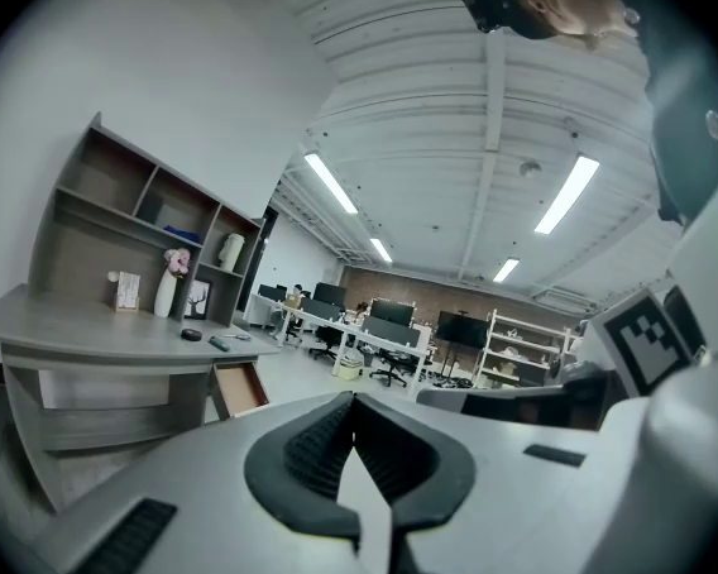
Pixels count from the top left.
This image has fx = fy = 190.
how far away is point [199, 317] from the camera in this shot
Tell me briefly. About 0.76 m from the camera.
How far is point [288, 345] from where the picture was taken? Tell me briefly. 3.57 m or so.
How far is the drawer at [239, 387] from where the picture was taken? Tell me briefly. Approximately 0.61 m.
